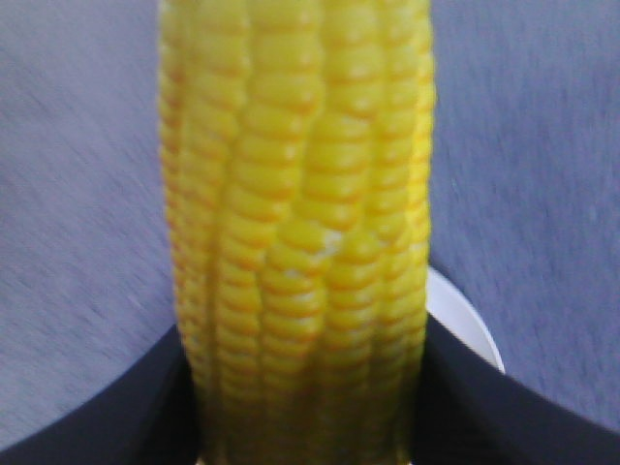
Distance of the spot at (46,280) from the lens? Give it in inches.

13 inches.

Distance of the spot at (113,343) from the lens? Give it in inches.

13 inches.

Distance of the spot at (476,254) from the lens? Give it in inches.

13 inches.

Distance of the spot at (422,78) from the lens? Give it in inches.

3 inches.

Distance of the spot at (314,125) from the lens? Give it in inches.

3 inches.

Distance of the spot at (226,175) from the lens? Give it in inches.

3 inches.

